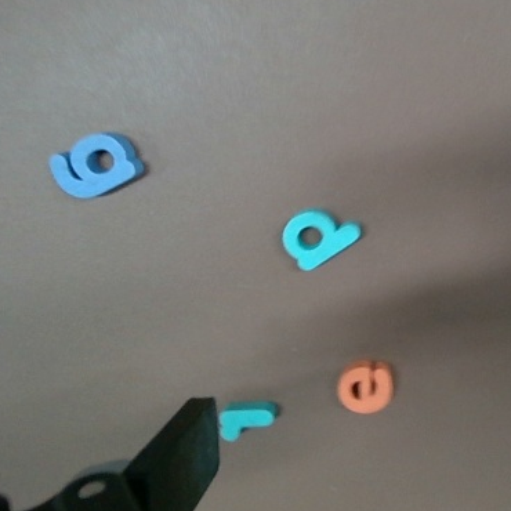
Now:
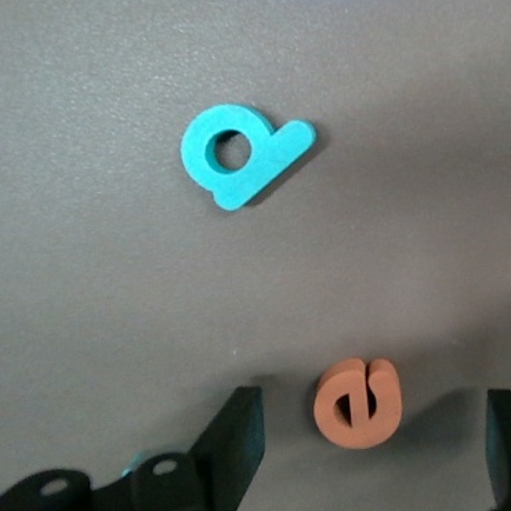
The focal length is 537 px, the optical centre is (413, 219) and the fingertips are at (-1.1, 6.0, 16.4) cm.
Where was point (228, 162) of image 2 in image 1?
[308, 244]
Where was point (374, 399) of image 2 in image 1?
[376, 384]
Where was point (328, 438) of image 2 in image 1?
[346, 406]
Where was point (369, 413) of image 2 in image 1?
[372, 392]
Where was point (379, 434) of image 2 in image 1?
[377, 405]
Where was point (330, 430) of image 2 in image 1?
[347, 401]
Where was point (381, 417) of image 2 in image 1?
[379, 395]
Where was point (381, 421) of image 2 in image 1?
[379, 397]
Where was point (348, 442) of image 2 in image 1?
[358, 409]
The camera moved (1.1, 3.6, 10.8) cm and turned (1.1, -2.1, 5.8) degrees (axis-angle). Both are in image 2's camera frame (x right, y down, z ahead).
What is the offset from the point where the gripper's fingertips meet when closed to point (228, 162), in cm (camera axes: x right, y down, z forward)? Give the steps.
Same point in image 1: (308, 244)
Lens distortion: small
Corrected for the turn = (308, 244) rotated by (-1.1, 2.1, -5.8) degrees = (332, 264)
Disparity in x = 332 − 228 = 104 px
Pixels from centre = 332 − 413 = -81 px
Depth = (focal length × move right − pixels from centre × move ahead) / disparity = (537 × 1.1 − (-81) × 10.8) / 104 = (590.7 − (-874.8)) / 104 = 1465.5 / 104 = 14.1 cm
Right of the camera = (x − centre x) × depth / focal length = (228 − 413) × 14.1 / 537 = -4.9 cm
Down from the camera = (y − centre y) × depth / focal length = (162 − 219) × 14.1 / 537 = -1.5 cm
Offset = (right, down, depth) − fingertips = (-4.9, -1.5, 14.1) − (-1.1, 6.0, 16.4) = (-3.8, -7.5, -2.3) cm
Would closing now pinch that exact spot? no
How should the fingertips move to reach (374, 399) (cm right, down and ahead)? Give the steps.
Same point in image 1: (376, 384)
Lens distortion: small
Corrected for the turn = (376, 384) rotated by (-1.1, 2.1, -5.8) degrees = (413, 397)
Disparity in x = 413 − 374 = 39 px
Pixels from centre = 413 − 413 = 0 px
Depth = (focal length × move right − pixels from centre × move ahead) / disparity = (537 × 1.1 − 0 × 10.8) / 39 = (590.7 − 0) / 39 = 590.7 / 39 = 15.1 cm
Right of the camera = (x − centre x) × depth / focal length = (374 − 413) × 15.1 / 537 = -1.1 cm
Down from the camera = (y − centre y) × depth / focal length = (399 − 219) × 15.1 / 537 = 5.1 cm
Offset = (right, down, depth) − fingertips = (-1.1, 5.1, 15.1) − (-1.1, 6.0, 16.4) = (0.0, -0.9, -1.3) cm
Would closing now pinch that exact spot? yes
